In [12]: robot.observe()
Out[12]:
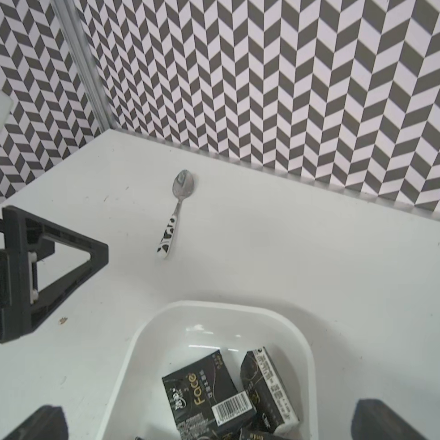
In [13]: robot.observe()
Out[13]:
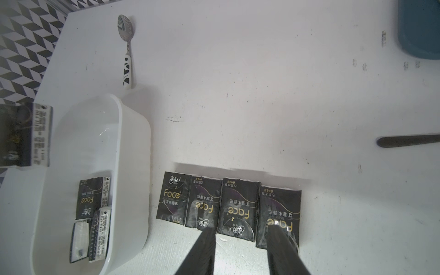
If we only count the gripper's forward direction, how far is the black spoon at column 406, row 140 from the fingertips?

8.4 centimetres or so.

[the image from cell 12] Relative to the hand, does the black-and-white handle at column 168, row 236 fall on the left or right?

The black-and-white handle at column 168, row 236? left.

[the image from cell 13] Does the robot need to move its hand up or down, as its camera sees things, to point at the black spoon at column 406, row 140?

In the picture, up.

